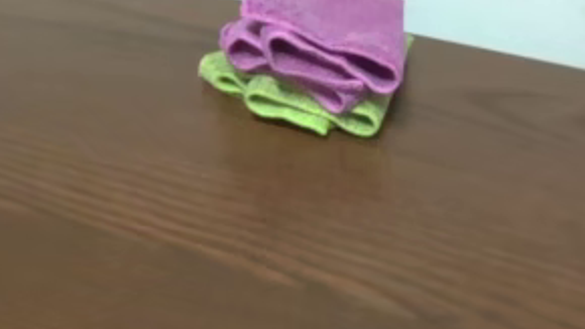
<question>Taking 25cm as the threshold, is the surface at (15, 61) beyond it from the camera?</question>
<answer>yes</answer>
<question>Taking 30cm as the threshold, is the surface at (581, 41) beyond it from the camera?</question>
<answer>yes</answer>
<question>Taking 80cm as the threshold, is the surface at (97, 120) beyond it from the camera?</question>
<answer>no</answer>
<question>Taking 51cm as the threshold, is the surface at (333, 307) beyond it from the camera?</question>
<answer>no</answer>
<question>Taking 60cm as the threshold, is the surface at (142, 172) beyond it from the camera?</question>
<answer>no</answer>
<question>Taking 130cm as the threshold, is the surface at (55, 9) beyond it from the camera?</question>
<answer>no</answer>
